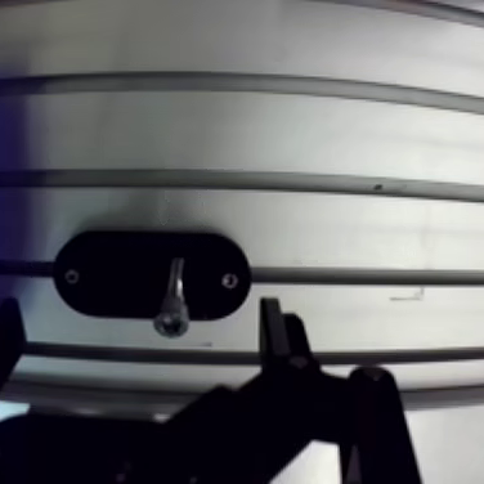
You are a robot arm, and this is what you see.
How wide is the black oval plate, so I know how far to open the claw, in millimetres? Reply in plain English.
It's about 44 millimeters across.
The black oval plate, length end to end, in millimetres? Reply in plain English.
103 millimeters.
